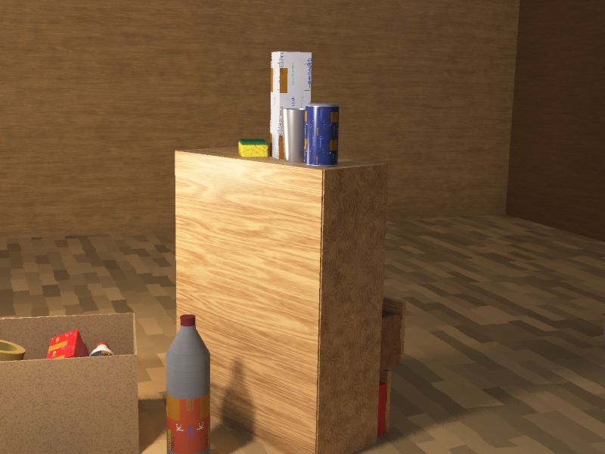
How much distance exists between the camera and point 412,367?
223.1 centimetres

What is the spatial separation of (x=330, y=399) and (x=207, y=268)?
41.2cm

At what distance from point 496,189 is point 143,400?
3236 mm

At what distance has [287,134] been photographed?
64.45 inches

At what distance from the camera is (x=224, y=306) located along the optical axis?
5.866ft

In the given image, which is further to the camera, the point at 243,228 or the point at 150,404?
the point at 150,404

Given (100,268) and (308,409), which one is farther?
(100,268)

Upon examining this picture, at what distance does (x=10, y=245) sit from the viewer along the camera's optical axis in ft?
12.049

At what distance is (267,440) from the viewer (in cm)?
173.5

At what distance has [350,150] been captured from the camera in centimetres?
436.7

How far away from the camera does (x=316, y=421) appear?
5.316ft

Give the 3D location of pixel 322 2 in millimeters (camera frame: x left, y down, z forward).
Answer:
(-103, -1154, 4162)

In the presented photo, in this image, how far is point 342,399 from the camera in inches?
65.59

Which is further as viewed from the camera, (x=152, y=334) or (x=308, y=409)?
(x=152, y=334)

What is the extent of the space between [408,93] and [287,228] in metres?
2.976

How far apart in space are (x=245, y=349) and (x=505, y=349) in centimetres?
97.5

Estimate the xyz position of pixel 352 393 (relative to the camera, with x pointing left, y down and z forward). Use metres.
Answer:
(-0.103, 0.347, 1.684)
